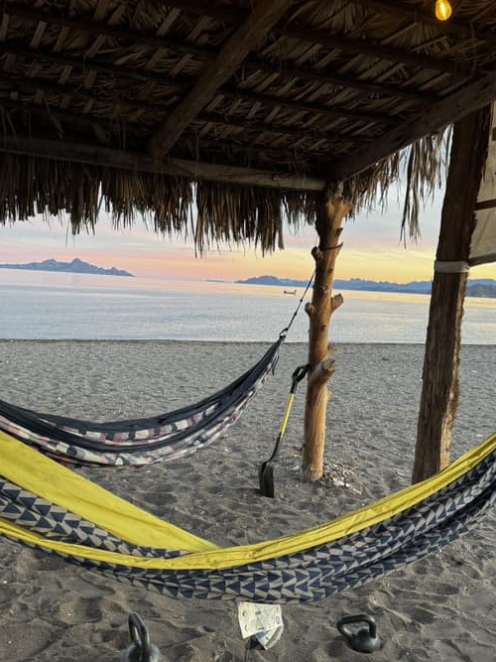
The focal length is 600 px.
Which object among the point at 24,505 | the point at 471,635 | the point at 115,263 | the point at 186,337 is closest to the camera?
the point at 24,505

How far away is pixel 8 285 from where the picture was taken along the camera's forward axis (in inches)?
1010

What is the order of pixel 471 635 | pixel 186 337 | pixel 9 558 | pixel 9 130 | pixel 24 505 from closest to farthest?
pixel 24 505, pixel 471 635, pixel 9 558, pixel 9 130, pixel 186 337

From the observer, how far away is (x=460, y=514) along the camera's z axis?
1.36 meters

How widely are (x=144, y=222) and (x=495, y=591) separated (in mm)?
2250

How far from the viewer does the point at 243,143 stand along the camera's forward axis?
2.70 meters

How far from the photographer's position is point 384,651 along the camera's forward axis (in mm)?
1470

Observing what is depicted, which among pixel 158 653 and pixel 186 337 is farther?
pixel 186 337

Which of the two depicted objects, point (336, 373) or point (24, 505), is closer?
point (24, 505)

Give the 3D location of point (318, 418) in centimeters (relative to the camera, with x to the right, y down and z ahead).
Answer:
(34, 42, 288)

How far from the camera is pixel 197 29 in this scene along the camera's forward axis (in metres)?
1.72

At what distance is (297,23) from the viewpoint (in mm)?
1685

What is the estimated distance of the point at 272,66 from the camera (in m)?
1.94

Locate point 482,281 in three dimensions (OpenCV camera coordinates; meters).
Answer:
(13.28, -2.80, 33.25)

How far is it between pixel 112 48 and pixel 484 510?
5.51 ft

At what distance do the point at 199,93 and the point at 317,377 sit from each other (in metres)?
1.41

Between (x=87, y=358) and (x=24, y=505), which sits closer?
(x=24, y=505)

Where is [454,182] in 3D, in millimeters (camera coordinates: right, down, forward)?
(751, -539, 2142)

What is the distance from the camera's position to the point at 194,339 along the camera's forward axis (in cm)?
1050

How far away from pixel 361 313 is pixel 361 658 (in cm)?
1900

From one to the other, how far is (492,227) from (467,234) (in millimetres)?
86

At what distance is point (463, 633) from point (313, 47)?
1726 mm

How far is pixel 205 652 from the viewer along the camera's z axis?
4.76 feet
